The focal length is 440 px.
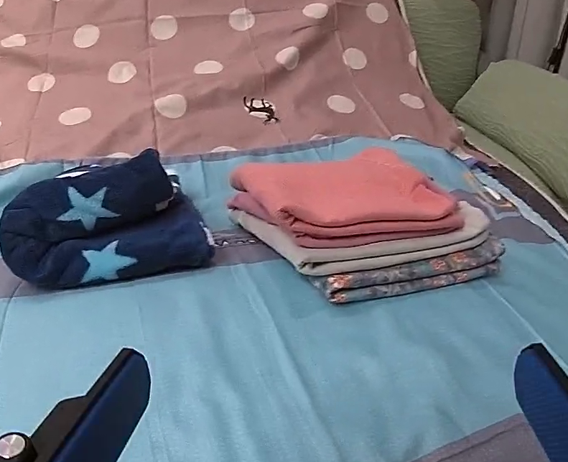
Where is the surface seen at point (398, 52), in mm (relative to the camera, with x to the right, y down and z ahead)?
(316, -508, 1150)

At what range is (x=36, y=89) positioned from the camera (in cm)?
85.6

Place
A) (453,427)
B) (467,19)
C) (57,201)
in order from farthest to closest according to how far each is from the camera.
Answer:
(467,19) → (57,201) → (453,427)

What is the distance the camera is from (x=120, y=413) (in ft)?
0.301

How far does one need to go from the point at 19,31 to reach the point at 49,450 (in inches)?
46.98

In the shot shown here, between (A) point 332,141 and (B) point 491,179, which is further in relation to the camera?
(A) point 332,141

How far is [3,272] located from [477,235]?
54.1 centimetres

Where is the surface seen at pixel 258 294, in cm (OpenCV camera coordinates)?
(-2.3, 5.7, 39.8)

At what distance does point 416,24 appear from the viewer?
4.002 ft

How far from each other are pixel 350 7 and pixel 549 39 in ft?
2.211

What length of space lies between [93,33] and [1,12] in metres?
0.302

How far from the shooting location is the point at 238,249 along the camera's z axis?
477 mm

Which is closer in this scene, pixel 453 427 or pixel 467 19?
pixel 453 427

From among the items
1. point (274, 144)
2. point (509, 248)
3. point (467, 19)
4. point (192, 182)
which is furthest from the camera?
point (467, 19)

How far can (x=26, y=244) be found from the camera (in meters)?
0.376

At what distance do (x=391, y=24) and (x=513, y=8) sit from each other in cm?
51.3

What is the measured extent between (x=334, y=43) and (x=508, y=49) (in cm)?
69.5

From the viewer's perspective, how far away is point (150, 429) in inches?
10.71

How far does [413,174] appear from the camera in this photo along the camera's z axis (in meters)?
0.524

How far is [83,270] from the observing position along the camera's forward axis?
0.391m

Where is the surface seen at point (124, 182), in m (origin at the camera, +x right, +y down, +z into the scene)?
(-0.151, -0.045, 0.398)

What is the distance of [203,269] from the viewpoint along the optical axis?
1.409 feet

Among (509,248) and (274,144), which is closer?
(509,248)
